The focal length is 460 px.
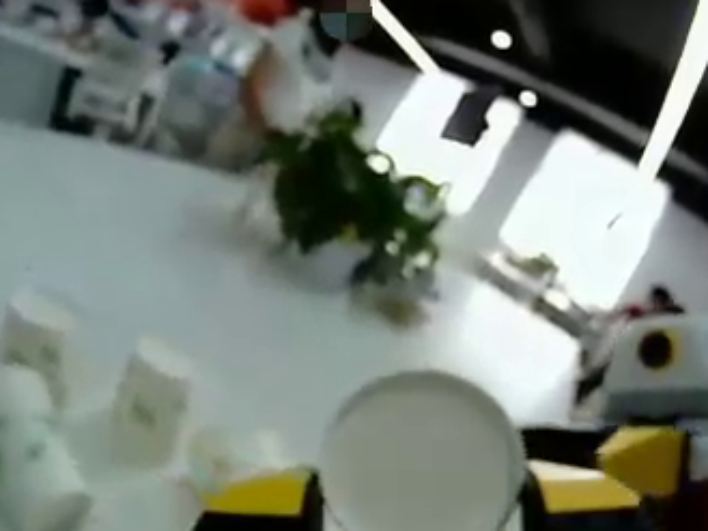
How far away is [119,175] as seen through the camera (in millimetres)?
859

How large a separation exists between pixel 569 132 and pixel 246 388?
5.438 meters

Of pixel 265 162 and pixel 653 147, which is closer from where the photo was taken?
pixel 265 162

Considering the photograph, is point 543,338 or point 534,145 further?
point 534,145

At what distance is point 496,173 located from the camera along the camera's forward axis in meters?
5.191

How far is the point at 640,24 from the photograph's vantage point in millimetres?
2535

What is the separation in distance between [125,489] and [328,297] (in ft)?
1.957

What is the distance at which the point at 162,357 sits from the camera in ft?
0.978

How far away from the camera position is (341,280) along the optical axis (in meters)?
0.920

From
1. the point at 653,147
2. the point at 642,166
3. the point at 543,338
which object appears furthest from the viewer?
the point at 642,166

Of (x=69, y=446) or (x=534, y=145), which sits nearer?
(x=69, y=446)

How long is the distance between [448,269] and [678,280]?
4096mm

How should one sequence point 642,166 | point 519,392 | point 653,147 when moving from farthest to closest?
point 642,166 > point 653,147 > point 519,392

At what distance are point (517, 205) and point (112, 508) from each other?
17.474ft

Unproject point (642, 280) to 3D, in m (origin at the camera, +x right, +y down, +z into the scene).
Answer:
(3.248, 0.158, 4.458)

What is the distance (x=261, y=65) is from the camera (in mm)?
1515

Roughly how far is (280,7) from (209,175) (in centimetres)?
498.4

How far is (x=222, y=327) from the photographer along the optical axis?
1.800 ft

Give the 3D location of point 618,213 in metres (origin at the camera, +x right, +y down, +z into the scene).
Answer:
(2.979, -0.609, 4.559)

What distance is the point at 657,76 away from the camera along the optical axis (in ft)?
9.864

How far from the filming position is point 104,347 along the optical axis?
38.9cm

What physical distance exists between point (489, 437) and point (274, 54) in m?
1.650

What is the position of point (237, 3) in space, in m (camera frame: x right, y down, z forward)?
(-1.486, -3.133, 4.752)
